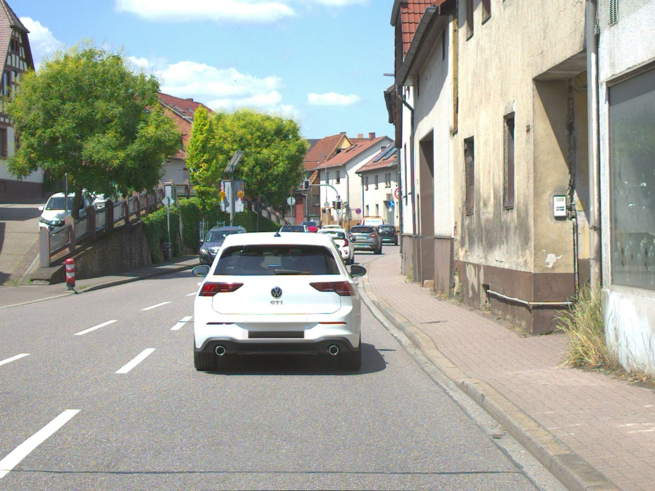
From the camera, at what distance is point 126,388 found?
13.0m

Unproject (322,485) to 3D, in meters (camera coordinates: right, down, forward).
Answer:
(-0.03, 1.38, 8.14)

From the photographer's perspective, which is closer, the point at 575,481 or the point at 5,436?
the point at 575,481

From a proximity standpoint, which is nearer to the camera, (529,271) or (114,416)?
(114,416)

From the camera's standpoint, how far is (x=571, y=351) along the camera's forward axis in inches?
591

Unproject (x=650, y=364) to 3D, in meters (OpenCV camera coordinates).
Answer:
(2.69, 0.99, 11.73)

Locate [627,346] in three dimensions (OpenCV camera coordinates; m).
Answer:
(2.65, 0.89, 12.44)

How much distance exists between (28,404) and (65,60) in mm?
33160

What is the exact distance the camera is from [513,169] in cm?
1894

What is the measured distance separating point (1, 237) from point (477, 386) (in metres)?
37.4

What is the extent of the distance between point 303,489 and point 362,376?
6.17m

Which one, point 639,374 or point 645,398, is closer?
point 645,398

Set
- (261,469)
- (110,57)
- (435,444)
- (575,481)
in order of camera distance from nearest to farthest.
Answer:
(575,481)
(261,469)
(435,444)
(110,57)

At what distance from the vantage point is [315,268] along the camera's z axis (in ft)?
45.1

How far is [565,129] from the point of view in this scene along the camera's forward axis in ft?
54.5

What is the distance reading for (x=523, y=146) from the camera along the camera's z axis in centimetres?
1868

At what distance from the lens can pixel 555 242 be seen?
54.5ft

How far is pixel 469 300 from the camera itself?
24.0 metres

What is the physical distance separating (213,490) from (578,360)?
5893 millimetres

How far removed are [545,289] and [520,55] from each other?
11.1ft

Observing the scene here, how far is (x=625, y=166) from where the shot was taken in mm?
12679

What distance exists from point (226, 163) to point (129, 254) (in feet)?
80.1

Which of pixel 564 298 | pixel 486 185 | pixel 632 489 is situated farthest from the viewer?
pixel 486 185
